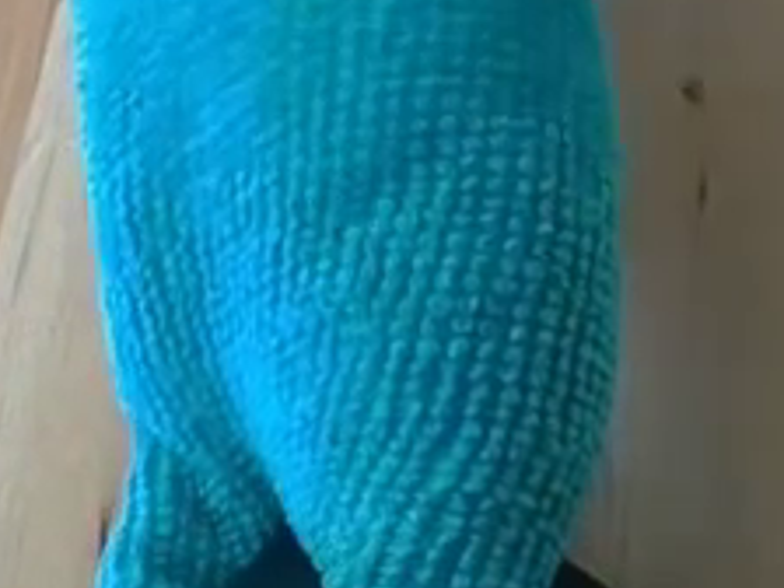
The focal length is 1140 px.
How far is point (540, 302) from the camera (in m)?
0.09
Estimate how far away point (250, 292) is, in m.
0.09
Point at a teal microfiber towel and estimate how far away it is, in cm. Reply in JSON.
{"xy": [348, 96], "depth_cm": 8.9}
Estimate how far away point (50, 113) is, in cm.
11.9
